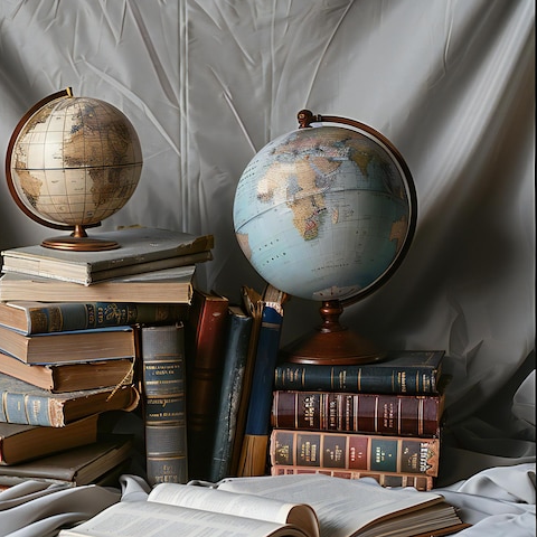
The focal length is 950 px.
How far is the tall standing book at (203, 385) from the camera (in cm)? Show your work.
Edges: (211, 293), (190, 479)
True size ≈ 36.0 cm
Apparent size = √((211 − 190)² + (479 − 293)²) = 187 px
Depth = focal length × true size ÷ apparent size = 950 × 36.0 ÷ 187 = 182.9 cm
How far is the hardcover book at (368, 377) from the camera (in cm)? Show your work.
Edges: (274, 372), (441, 372)
True size ≈ 31.0 cm
Apparent size = 441 − 274 = 167 px
Depth = focal length × true size ÷ apparent size = 950 × 31.0 ÷ 167 = 176.3 cm
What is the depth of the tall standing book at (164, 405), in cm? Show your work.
Edges: (162, 326), (168, 483)
True size ≈ 28.9 cm
Apparent size = √((168 − 162)² + (483 − 326)²) = 157 px
Depth = focal length × true size ÷ apparent size = 950 × 28.9 ÷ 157 = 174.9 cm
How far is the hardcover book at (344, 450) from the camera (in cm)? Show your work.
Edges: (269, 447), (439, 457)
True size ≈ 31.0 cm
Apparent size = √((439 − 269)² + (457 − 447)²) = 170 px
Depth = focal length × true size ÷ apparent size = 950 × 31.0 ÷ 170 = 173.2 cm
